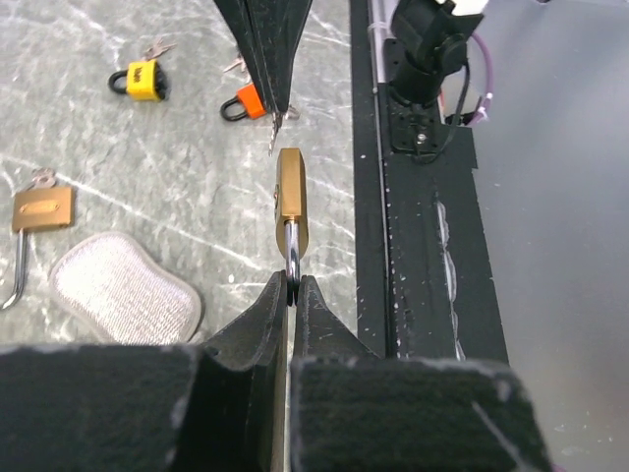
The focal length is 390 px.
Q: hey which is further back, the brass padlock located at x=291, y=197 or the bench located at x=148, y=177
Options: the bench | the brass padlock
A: the bench
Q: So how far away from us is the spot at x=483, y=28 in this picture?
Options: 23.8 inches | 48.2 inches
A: 23.8 inches
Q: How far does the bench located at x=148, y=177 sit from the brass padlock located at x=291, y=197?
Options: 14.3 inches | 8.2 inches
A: 14.3 inches
